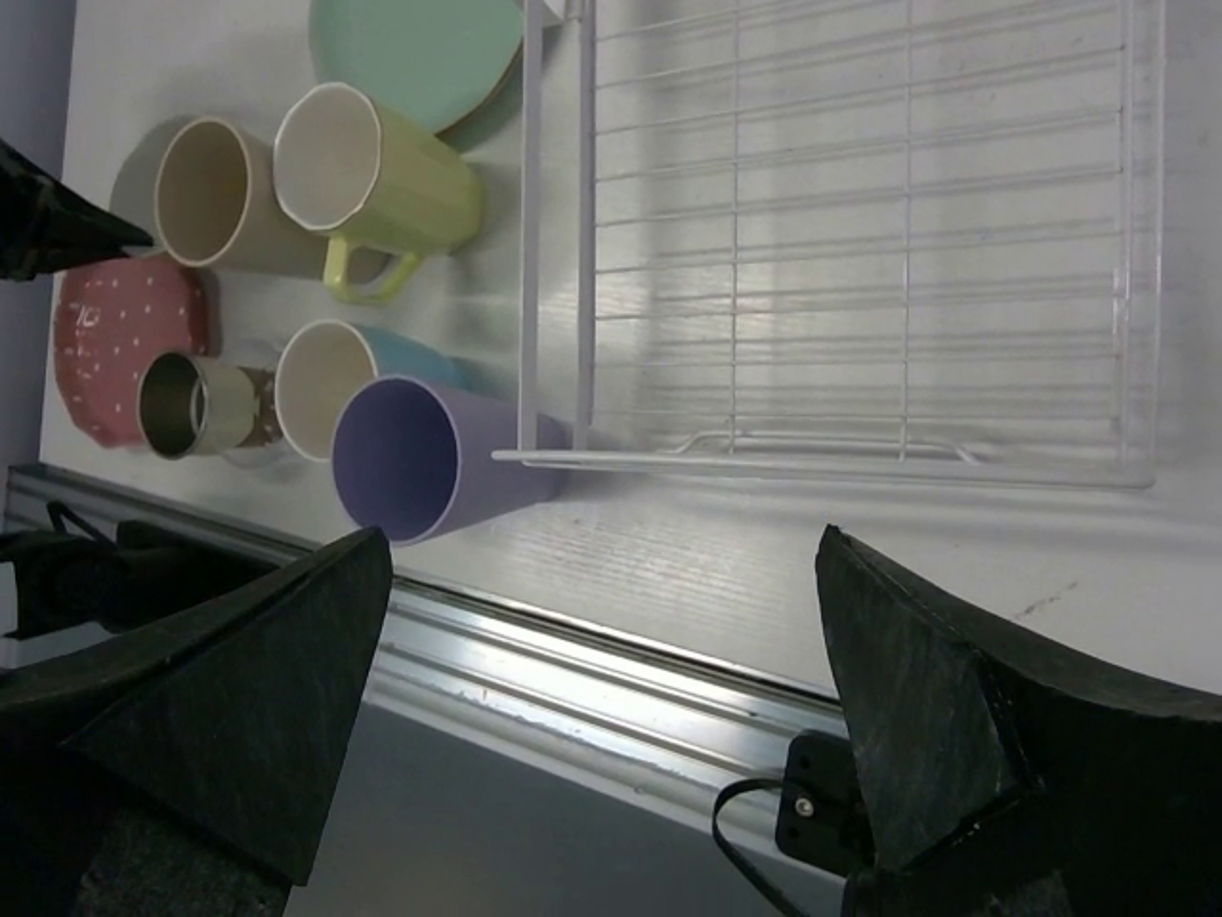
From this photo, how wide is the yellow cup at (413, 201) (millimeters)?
~90 millimeters
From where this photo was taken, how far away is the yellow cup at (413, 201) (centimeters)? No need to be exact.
~43 centimeters
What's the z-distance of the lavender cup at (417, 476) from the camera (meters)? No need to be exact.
~0.43 meters
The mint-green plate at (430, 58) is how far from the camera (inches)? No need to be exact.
~20 inches
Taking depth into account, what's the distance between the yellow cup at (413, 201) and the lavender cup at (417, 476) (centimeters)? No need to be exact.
~16 centimeters
